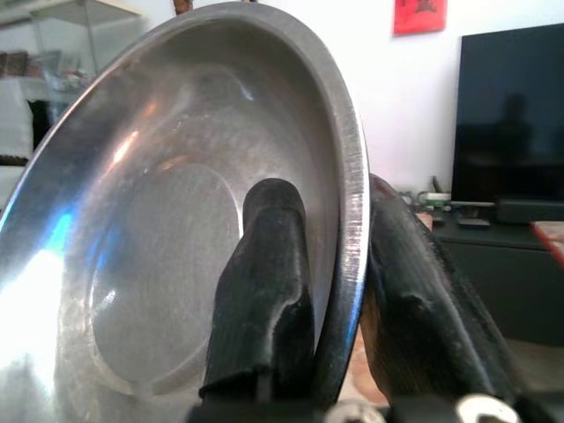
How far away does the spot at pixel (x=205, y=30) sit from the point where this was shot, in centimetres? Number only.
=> 13.0
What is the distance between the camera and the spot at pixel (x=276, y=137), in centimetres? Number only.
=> 12.5
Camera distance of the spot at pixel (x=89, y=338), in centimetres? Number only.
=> 15.8
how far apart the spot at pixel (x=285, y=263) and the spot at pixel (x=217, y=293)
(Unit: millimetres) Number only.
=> 14
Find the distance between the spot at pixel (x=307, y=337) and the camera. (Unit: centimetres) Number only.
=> 6.1
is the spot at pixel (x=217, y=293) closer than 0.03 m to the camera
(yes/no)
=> No.
